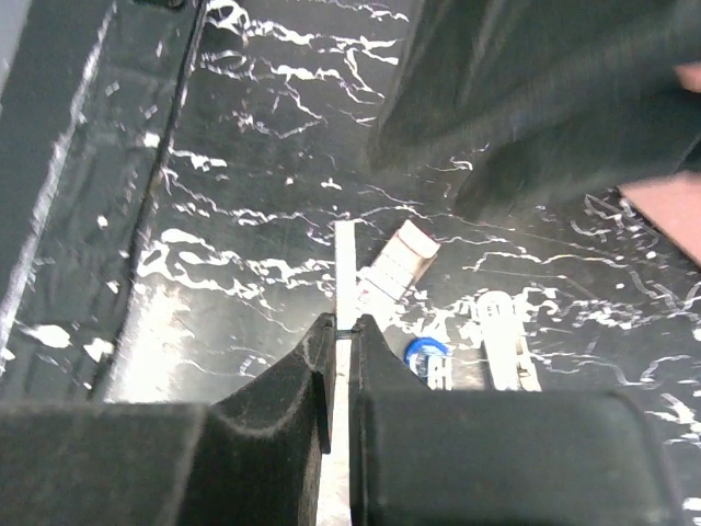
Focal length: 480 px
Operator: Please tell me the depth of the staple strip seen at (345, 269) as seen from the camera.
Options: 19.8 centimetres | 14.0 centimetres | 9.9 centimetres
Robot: 14.0 centimetres
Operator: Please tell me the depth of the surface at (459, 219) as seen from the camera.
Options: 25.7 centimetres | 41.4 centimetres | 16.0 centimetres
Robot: 41.4 centimetres
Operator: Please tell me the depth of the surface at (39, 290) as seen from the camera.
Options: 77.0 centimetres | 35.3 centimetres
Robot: 35.3 centimetres
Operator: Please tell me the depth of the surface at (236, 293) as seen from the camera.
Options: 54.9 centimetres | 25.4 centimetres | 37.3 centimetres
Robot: 37.3 centimetres
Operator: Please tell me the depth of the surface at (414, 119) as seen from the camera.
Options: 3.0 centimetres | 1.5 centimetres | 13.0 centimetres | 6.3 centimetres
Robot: 13.0 centimetres
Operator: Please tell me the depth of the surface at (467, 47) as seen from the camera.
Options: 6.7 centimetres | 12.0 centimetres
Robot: 12.0 centimetres
